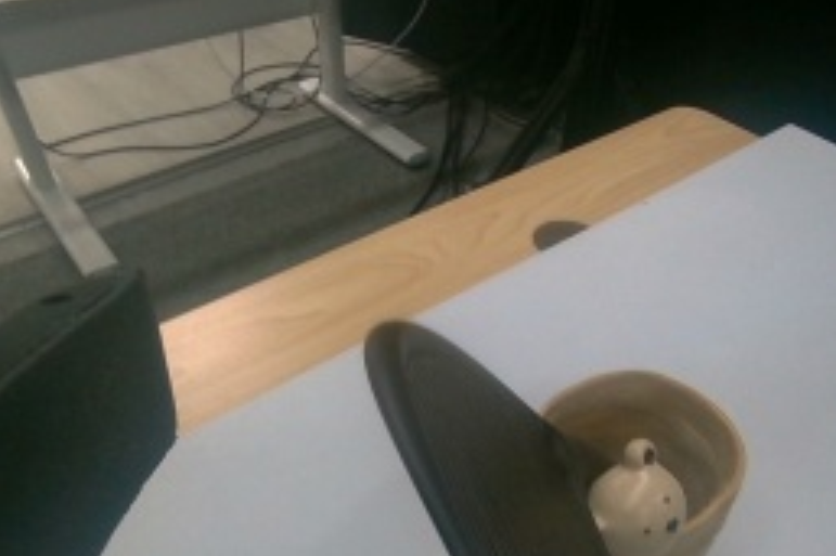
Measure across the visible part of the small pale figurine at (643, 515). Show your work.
True size ~ 2.7 cm
Edge pixels: (618, 465), (663, 555)
Size in pixels = sqrt((663 - 618)**2 + (555 - 465)**2) = 101 px
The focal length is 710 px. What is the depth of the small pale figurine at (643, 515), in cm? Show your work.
Distance = focal length * true size / size in pixels = 710 * 2.7 / 101 = 19.0 cm
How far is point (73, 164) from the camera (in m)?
1.586
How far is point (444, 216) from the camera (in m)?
0.493
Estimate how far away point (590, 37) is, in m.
1.427
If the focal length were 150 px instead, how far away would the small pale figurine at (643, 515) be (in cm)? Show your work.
Distance = focal length * true size / size in pixels = 150 * 2.7 / 101 = 4.0 cm
